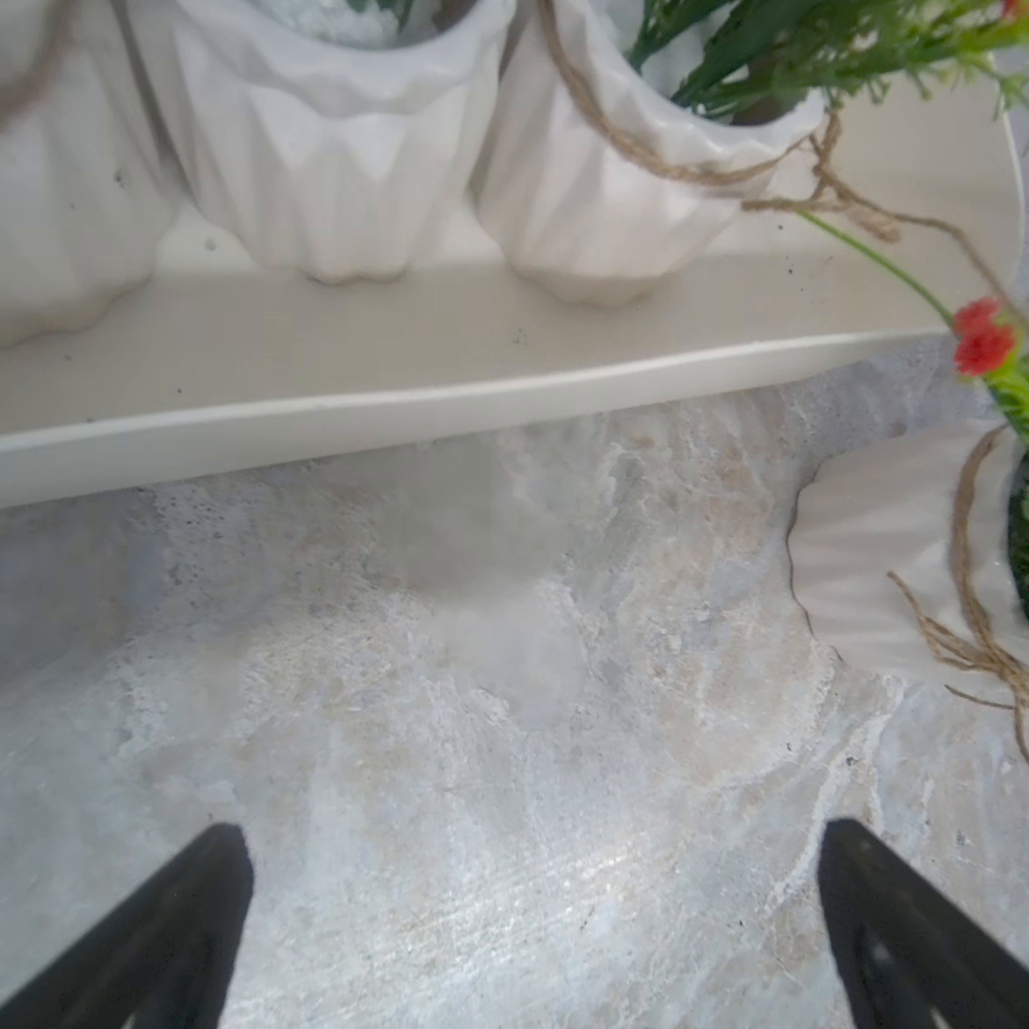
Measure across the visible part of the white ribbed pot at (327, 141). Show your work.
Physical size ≈ 7.7 cm
Edge pixels: (168, 128), (486, 128)
Size in pixels = 486 - 168 = 318 px
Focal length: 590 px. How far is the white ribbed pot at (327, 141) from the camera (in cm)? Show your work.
Distance from the camera = focal length * physical size / size in pixels = 590 * 7.7 / 318 = 14.3 cm
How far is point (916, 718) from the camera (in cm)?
26.2
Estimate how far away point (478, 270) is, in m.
0.208
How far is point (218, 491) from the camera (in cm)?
17.3
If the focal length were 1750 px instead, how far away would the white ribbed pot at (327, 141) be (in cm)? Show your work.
Distance from the camera = focal length * physical size / size in pixels = 1750 * 7.7 / 318 = 42.4 cm
